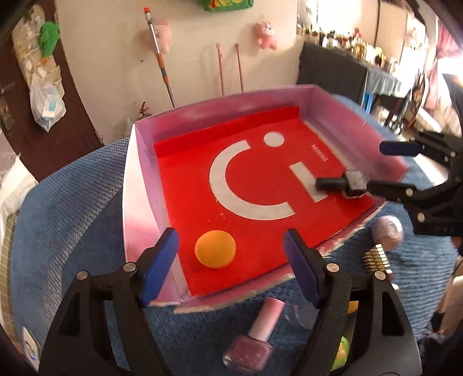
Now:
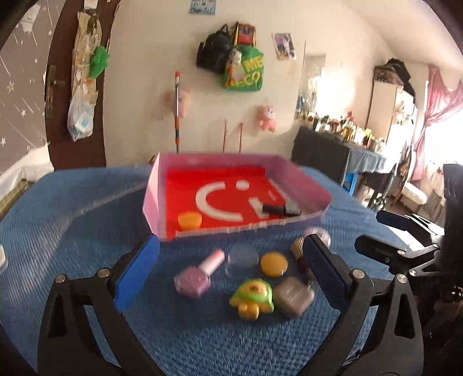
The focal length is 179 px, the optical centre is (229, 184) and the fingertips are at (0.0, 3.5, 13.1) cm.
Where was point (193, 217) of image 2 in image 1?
[220, 241]
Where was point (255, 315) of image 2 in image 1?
out of view
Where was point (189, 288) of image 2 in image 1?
[247, 370]
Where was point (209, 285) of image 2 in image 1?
[269, 351]
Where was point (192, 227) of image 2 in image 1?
[223, 266]
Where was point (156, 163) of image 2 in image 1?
[132, 143]
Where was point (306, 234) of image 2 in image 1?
[380, 230]
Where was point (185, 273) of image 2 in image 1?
[236, 348]
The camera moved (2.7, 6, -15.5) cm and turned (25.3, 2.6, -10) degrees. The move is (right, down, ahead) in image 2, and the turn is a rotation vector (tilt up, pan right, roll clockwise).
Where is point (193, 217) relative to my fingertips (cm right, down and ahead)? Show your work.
Same point in image 1: (220, 241)
Lens distortion: small
Corrected for the turn = (220, 241) rotated by (-25.3, -2.6, 10) degrees = (187, 346)
Parallax in y = 346 - 217 = 129 px
Pixels from centre = 346 - 184 = 162 px
Depth = (focal length * move down - pixels from centre * move ahead) / parallax = (179 * 6 - 162 * (-15.5)) / 129 = (1074 - (-2511)) / 129 = 3585 / 129 = 27.8 cm
Right of the camera: about -5.8 cm
Down from the camera: about 5.2 cm
Offset = (right, down, depth) - fingertips = (-5.8, 5.2, 27.8) - (0.0, 3.5, 13.1) = (-5.8, 1.7, 14.7) cm
Between the fingers? no
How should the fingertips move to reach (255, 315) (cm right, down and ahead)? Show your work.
Same point in image 1: out of view, so can't triangulate
Depth: about 14.2 cm
Right of the camera: about 2.6 cm
Down from the camera: about 13.2 cm
Offset = (right, down, depth) - fingertips = (2.6, 13.2, 14.2) - (0.0, 3.5, 13.1) = (2.6, 9.7, 1.1) cm
Between the fingers? no
